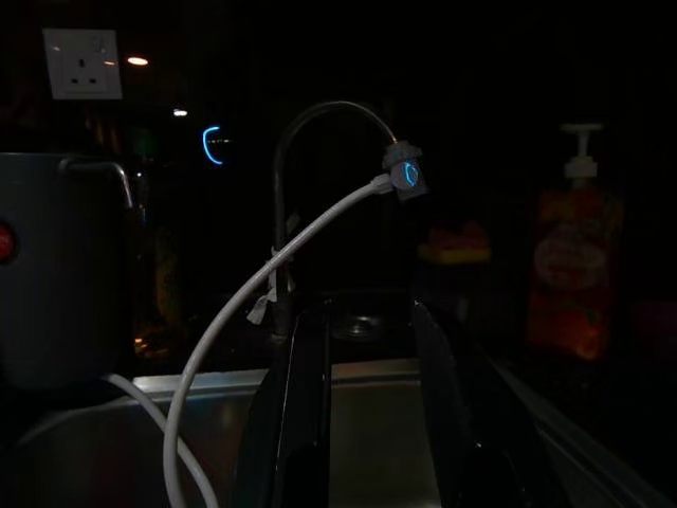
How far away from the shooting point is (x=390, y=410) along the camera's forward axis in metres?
0.49

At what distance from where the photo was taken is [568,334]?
0.48 metres

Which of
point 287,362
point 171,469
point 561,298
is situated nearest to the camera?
point 287,362

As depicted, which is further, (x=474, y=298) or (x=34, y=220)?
(x=474, y=298)

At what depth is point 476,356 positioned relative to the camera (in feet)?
0.28

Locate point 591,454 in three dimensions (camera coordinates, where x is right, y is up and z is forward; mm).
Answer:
(218, -179, 359)

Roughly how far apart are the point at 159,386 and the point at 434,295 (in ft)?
1.10

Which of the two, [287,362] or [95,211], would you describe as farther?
[95,211]

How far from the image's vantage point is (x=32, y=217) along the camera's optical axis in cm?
38.8

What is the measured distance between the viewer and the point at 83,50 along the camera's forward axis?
50.4cm

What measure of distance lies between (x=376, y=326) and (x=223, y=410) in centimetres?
21.4

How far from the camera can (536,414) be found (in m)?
0.43

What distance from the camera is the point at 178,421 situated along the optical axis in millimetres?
345

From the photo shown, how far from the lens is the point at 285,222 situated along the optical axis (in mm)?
516

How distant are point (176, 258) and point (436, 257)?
31.4 cm

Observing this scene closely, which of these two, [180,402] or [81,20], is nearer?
[180,402]

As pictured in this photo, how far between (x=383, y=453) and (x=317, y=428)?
1.577 ft

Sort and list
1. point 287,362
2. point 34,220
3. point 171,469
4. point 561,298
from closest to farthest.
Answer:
point 287,362 < point 171,469 < point 34,220 < point 561,298

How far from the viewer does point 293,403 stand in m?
0.07

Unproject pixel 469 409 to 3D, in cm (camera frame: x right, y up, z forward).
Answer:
(2.3, -2.8, 7.2)

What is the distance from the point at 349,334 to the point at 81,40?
0.48m

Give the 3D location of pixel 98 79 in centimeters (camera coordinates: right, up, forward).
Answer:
(-28.3, 19.7, 51.1)

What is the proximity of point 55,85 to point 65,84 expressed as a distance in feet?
0.04
